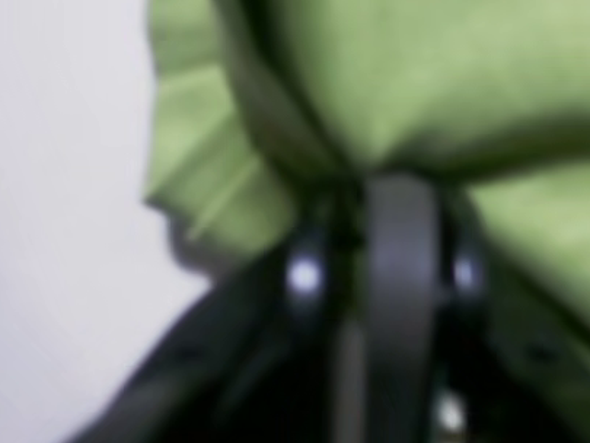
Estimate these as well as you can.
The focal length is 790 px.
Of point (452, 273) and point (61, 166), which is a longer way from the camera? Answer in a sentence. It would be point (61, 166).
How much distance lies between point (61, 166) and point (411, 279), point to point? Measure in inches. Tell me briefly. 2.7 inches or so.
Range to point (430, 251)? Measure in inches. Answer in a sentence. I'd say 3.8 inches.
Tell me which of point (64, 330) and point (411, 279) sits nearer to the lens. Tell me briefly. Looks like point (411, 279).
